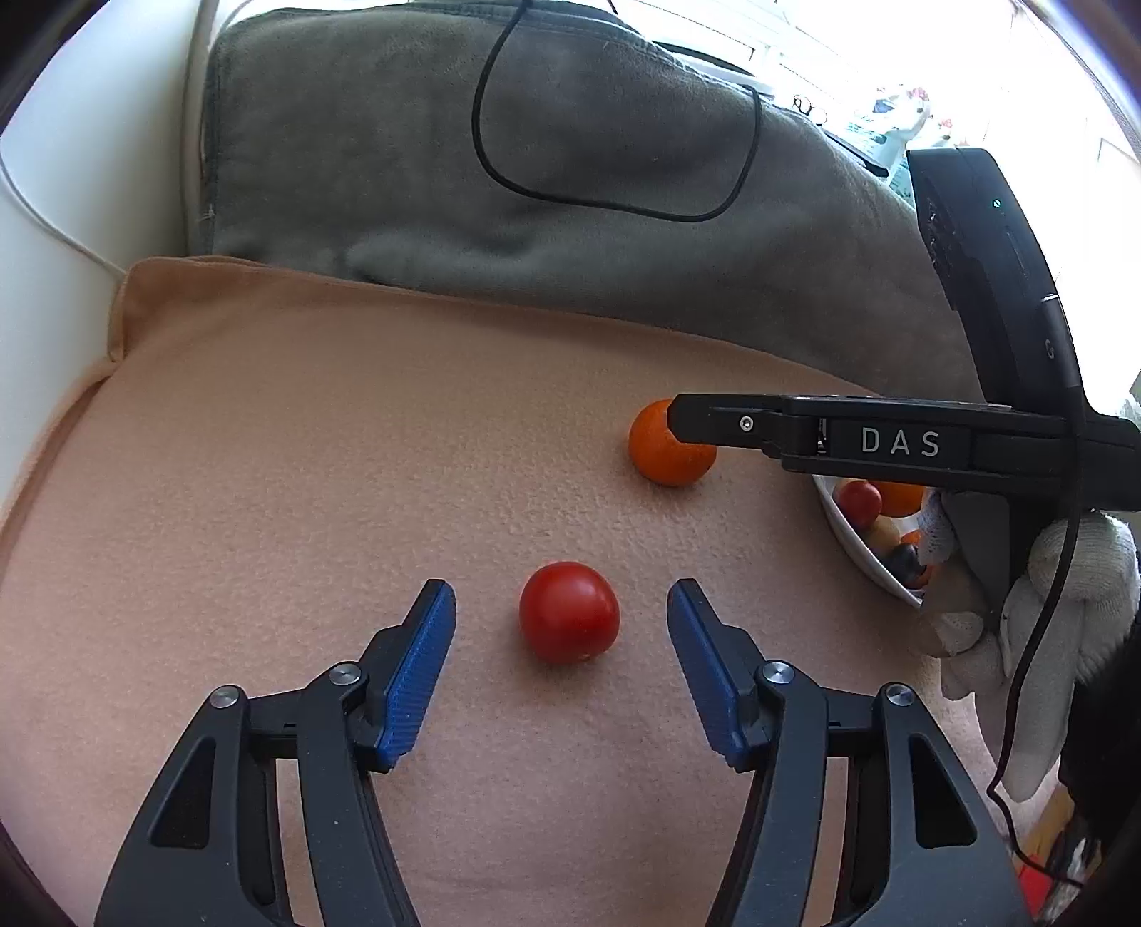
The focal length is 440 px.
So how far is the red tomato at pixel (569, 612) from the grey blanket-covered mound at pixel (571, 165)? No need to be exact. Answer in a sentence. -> I'd say 22 centimetres.
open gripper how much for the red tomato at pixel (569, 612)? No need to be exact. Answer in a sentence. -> My estimate is 3 centimetres.
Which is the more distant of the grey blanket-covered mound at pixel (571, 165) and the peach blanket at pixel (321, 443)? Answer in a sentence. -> The grey blanket-covered mound is further.
